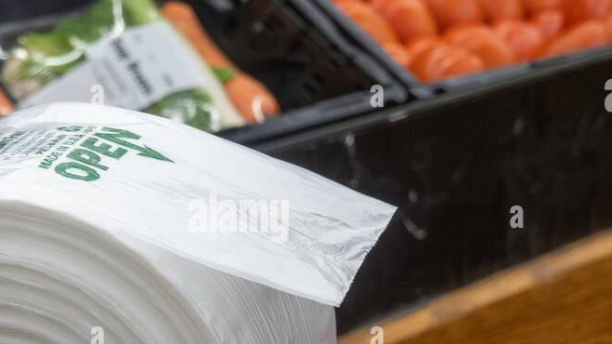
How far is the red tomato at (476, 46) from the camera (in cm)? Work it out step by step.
Edges: (458, 26), (512, 63)
Actual size ~ 11.1 cm
Size in pixels = sqrt((512 - 458)**2 + (63 - 26)**2) = 65 px
Focal length ~ 1200 px
Depth = focal length * actual size / size in pixels = 1200 * 11.1 / 65 = 204.9 cm
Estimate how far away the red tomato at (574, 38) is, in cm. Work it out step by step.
Edges: (546, 50), (609, 34)
Actual size ~ 11.6 cm
Size in pixels = sqrt((609 - 546)**2 + (50 - 34)**2) = 65 px
Depth = focal length * actual size / size in pixels = 1200 * 11.6 / 65 = 214.2 cm
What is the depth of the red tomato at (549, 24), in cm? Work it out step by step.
Edges: (539, 30), (562, 13)
Actual size ~ 5.7 cm
Size in pixels = sqrt((562 - 539)**2 + (30 - 13)**2) = 29 px
Depth = focal length * actual size / size in pixels = 1200 * 5.7 / 29 = 235.9 cm
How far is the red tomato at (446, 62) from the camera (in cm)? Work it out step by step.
Edges: (408, 68), (475, 54)
Actual size ~ 10.8 cm
Size in pixels = sqrt((475 - 408)**2 + (68 - 54)**2) = 68 px
Depth = focal length * actual size / size in pixels = 1200 * 10.8 / 68 = 190.6 cm
